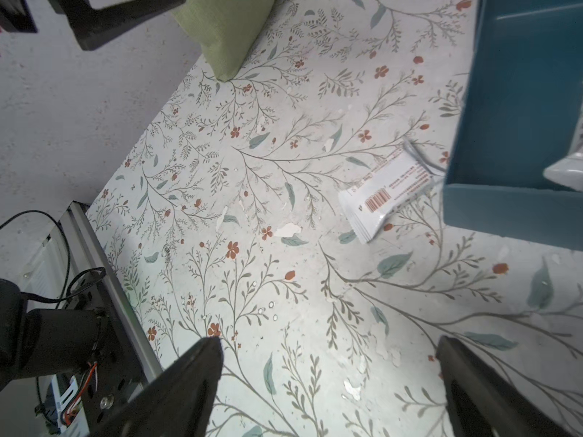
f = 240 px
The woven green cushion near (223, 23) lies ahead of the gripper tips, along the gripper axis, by 36.3cm.
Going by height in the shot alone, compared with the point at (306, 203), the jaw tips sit lower.
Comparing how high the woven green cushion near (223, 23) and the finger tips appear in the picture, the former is higher.
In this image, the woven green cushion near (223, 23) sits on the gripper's left.
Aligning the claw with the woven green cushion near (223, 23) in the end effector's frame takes 15.4cm to the left and 16.0cm up.
